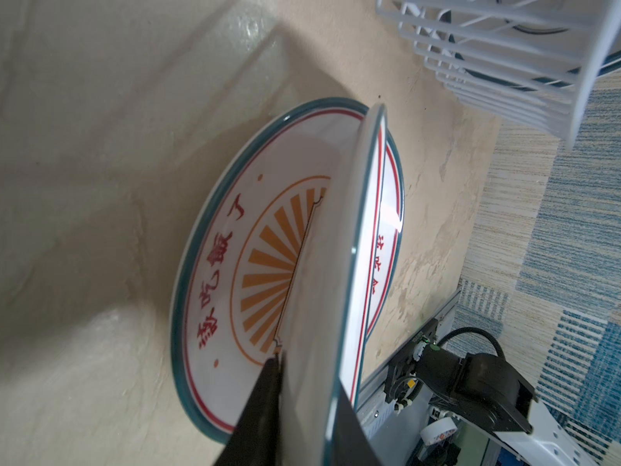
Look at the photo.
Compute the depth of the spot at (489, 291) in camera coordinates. About 66.3 centimeters.
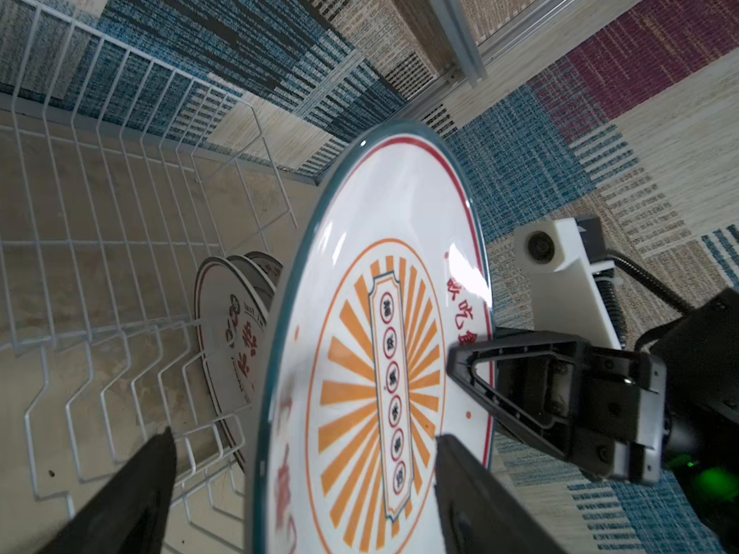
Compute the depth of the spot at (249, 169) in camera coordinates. About 59.0 centimeters.
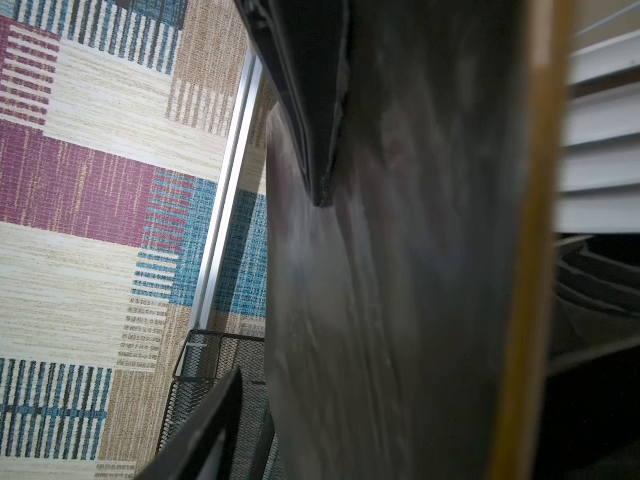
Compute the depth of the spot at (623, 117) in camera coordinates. About 11.9 centimeters.
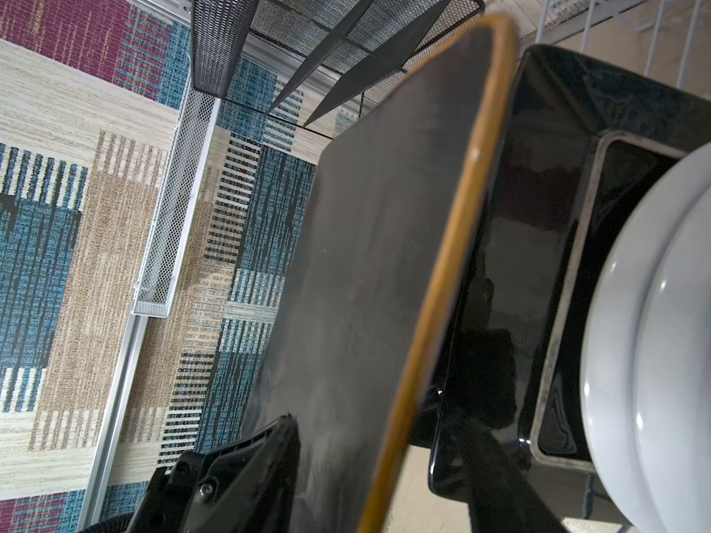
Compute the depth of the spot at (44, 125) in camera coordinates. About 54.0 centimeters.
